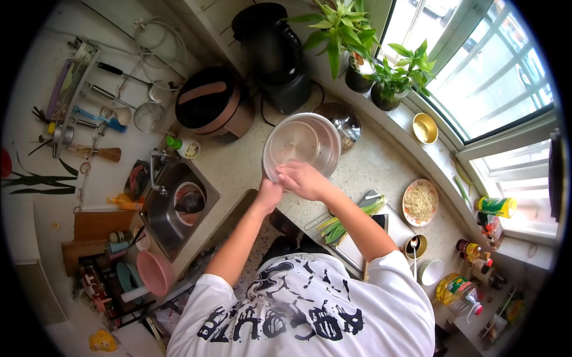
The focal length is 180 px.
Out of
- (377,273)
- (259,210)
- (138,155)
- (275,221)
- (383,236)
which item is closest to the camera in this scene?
(377,273)

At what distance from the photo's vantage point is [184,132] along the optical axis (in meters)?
0.891

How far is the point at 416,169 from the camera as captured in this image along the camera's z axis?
0.637 metres

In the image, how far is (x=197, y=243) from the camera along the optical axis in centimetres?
82.1

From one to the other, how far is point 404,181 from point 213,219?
888 millimetres

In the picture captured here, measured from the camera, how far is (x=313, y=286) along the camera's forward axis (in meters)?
0.332

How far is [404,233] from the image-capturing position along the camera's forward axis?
2.067 ft

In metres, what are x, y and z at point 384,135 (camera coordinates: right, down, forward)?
(0.423, -0.162, 0.657)

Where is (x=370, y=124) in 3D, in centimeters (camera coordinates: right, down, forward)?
(37.2, -20.6, 67.9)

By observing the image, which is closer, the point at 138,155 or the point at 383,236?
the point at 383,236

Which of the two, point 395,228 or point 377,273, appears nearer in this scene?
point 377,273

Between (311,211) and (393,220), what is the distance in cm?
36.1

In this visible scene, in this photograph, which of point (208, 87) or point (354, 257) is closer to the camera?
point (208, 87)

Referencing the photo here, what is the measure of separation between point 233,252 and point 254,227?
8.4 centimetres

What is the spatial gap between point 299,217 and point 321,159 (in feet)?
0.982

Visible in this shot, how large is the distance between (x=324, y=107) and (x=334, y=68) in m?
0.341

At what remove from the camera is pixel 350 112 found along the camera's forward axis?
68.8 centimetres

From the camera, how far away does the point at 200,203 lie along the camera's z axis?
0.964m

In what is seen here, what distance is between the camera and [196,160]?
87.8 cm

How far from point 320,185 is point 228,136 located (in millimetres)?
463

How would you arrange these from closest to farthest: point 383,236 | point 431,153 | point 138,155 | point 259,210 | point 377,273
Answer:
point 377,273 → point 383,236 → point 259,210 → point 431,153 → point 138,155

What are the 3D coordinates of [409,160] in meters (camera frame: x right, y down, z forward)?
(0.537, -0.058, 0.630)

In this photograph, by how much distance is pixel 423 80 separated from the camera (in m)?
0.343
